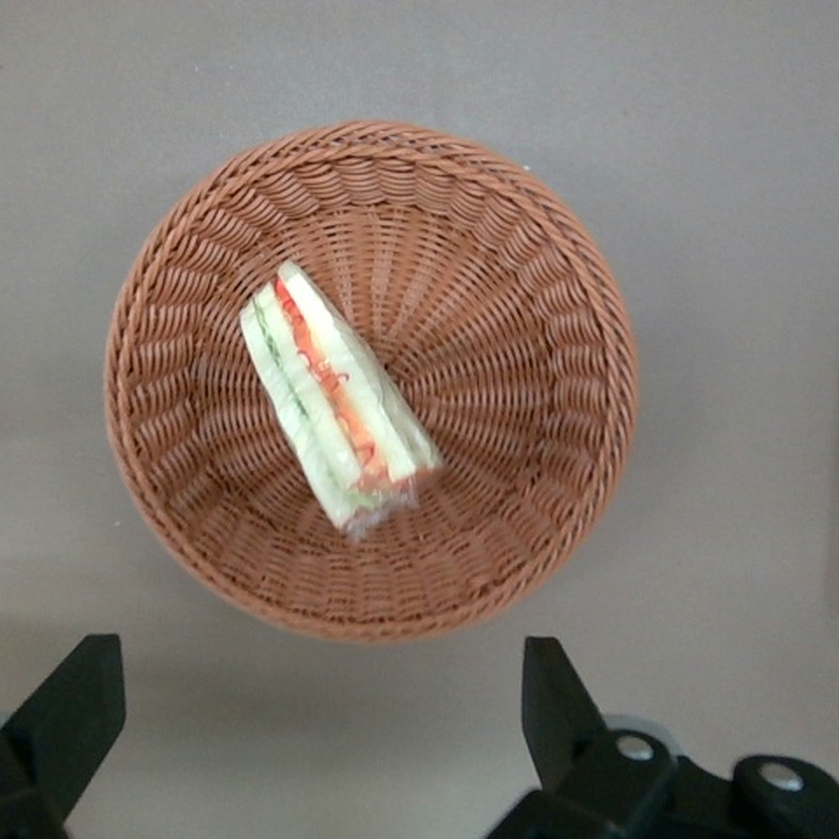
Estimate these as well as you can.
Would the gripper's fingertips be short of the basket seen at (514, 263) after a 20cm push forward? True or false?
true

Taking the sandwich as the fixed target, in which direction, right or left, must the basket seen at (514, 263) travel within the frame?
left

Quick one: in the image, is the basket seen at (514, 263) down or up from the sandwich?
up

